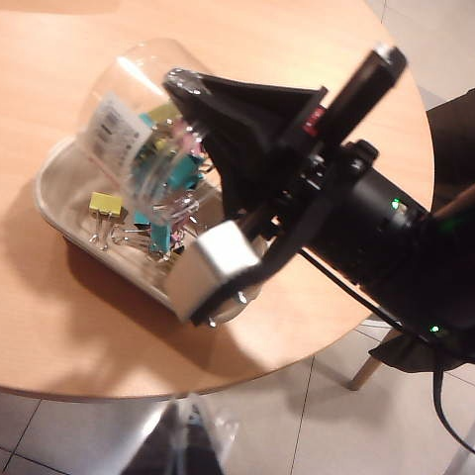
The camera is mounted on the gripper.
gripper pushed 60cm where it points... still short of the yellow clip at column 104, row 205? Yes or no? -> no
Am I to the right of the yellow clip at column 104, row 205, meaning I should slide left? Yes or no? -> yes
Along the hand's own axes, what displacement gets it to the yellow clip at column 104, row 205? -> left: 9.3cm, down: 7.9cm, forward: 27.9cm
